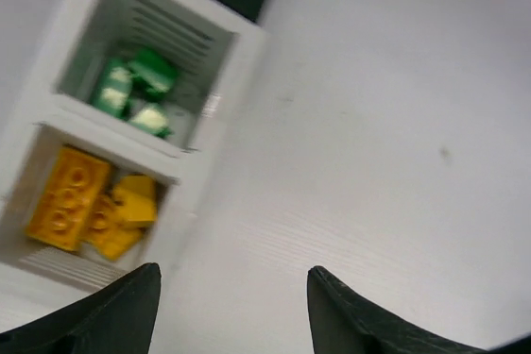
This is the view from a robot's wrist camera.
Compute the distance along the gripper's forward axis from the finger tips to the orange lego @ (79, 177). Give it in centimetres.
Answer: ~10.5 centimetres
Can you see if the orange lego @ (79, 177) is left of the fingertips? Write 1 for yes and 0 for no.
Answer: 1
